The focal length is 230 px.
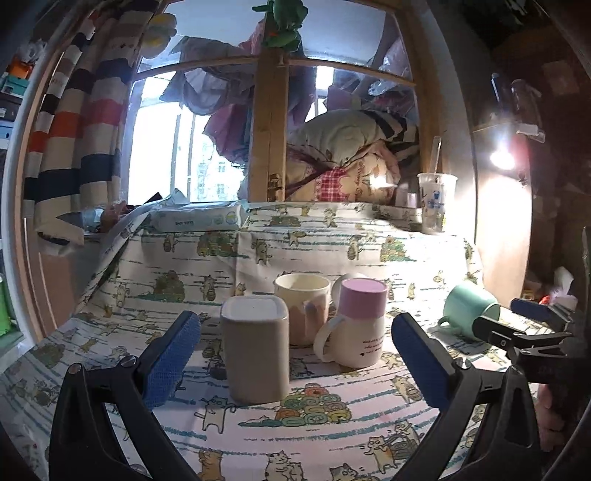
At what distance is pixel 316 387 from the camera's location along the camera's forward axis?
0.224m

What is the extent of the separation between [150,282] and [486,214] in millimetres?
866

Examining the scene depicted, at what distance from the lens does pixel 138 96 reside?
920 mm

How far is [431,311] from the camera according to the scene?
42.1 cm

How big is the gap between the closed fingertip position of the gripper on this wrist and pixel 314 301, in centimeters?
17.0

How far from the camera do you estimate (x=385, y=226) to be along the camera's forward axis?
0.578 metres

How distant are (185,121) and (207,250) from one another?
1.748 m

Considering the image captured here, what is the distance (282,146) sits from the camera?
1.908ft

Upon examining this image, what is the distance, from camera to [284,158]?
1.962ft

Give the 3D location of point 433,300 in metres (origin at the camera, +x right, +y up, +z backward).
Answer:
(0.344, -0.132, -0.474)

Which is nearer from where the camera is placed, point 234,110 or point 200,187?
point 234,110

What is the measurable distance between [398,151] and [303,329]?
0.769 m

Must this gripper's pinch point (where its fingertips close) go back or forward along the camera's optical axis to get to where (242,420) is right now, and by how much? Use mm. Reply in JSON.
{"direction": "forward", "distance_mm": 38}

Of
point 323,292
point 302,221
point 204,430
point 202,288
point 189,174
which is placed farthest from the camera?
point 189,174

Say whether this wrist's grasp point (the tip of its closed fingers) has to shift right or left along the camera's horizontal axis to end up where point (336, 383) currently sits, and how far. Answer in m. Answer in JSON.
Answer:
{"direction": "right", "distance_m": 0.050}

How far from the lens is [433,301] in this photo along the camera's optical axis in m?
0.470

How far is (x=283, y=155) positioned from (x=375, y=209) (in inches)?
12.06

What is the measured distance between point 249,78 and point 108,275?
824 millimetres

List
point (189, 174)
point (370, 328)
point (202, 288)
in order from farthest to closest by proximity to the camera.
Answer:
point (189, 174) → point (202, 288) → point (370, 328)

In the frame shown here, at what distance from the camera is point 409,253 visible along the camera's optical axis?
1.621ft

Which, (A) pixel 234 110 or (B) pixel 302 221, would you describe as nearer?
(B) pixel 302 221

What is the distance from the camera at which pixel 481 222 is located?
485 millimetres

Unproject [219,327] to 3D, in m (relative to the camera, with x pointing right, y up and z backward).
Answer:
(-0.126, -0.134, -0.349)

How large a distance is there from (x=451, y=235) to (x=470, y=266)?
4.68 inches

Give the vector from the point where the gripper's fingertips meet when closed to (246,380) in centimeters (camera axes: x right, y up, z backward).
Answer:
(-4.6, -9.4, -5.9)

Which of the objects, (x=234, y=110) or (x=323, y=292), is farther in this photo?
(x=234, y=110)

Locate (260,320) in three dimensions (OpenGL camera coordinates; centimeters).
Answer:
(-2.9, -6.3, -18.7)
